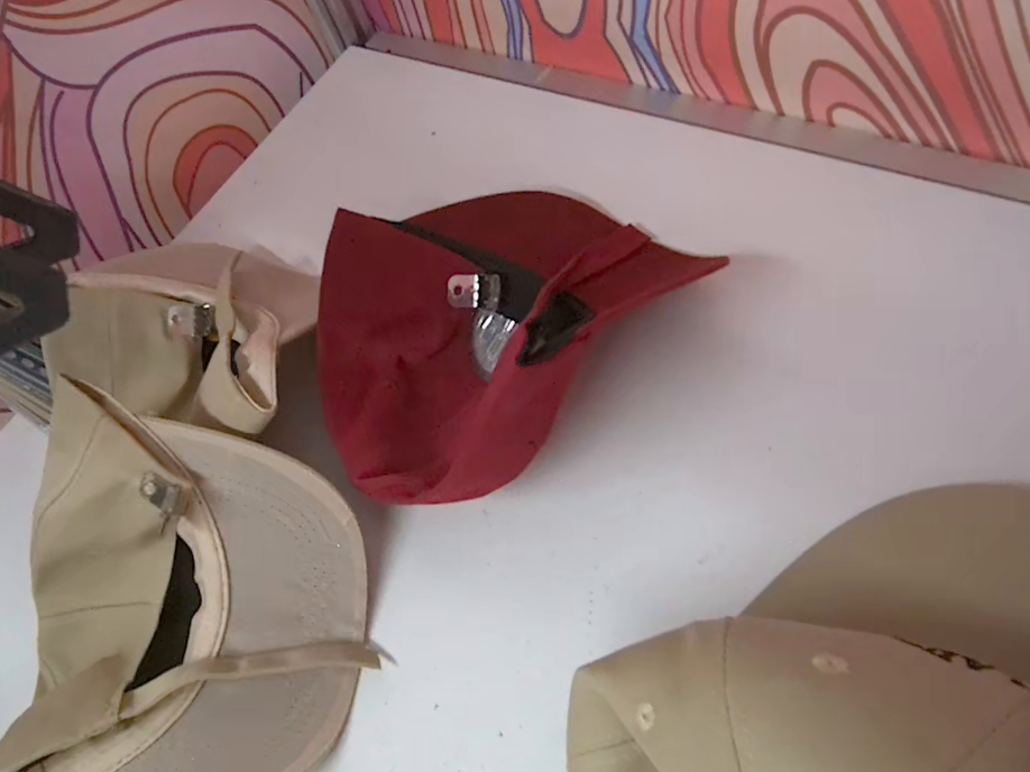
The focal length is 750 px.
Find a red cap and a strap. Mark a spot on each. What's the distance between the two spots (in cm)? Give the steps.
Red cap: pixel (559, 256), depth ≈ 43.8 cm
Strap: pixel (327, 653), depth ≈ 39.7 cm
Gap in the image plane ≈ 24.4 cm
Depth gap = 43.8 - 39.7 = 4.1 cm
Straight-line distance = √(gap in the image plane² + depth gap²) = √(24.4² + 4.1²) = 24.7 cm
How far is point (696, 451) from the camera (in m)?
0.386
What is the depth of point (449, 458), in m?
0.390
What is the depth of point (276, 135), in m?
0.689
